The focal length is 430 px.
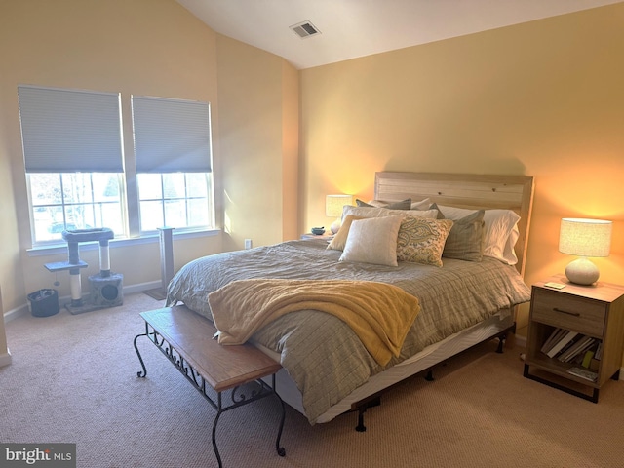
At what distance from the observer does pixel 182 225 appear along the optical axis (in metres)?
5.20

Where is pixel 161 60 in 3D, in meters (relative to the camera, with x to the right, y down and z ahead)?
(-1.61, -1.85, 4.63)

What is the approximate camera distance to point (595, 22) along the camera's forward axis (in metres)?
2.82

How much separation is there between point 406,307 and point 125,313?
287 centimetres

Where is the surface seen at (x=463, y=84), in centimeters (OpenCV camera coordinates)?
(124, -122, 354)

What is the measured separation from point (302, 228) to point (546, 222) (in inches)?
105

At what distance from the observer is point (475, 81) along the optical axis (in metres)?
3.47

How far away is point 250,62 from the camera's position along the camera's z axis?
482 cm

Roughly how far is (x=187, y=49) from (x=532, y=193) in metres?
3.82

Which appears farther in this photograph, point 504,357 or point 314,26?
point 314,26

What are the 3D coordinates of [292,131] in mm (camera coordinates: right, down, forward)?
(-225, -1158, 4883)

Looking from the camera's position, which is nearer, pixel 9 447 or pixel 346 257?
pixel 9 447

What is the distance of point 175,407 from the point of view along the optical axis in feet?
8.38

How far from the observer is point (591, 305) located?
259 centimetres

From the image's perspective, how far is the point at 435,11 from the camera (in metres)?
3.27

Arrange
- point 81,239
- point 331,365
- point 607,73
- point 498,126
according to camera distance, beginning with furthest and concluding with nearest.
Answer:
point 81,239 > point 498,126 > point 607,73 > point 331,365

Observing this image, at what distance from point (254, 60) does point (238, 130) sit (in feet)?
2.60

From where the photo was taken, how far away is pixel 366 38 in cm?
390

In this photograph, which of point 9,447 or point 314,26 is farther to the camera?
point 314,26

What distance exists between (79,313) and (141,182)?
60.4 inches

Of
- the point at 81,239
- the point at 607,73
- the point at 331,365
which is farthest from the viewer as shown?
the point at 81,239

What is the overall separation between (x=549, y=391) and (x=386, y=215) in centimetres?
158

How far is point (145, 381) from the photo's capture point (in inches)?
112
